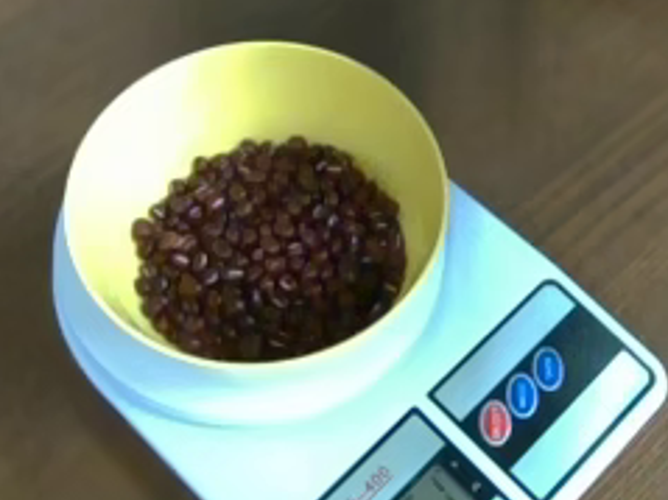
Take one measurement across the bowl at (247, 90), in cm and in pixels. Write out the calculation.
Real size ~ 12.8 cm
Opposite edges: (255, 43), (255, 420)
Apparent size = 420 - 43 = 377 px
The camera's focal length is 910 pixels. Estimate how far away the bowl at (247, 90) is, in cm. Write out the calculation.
Distance from the camera = focal length * real size / apparent size = 910 * 12.8 / 377 = 30.9 cm
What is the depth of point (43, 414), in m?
0.339
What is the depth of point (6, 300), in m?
0.360
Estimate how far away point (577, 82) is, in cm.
41.5
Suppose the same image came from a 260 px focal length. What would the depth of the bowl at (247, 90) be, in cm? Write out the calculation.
Distance from the camera = focal length * real size / apparent size = 260 * 12.8 / 377 = 8.8 cm
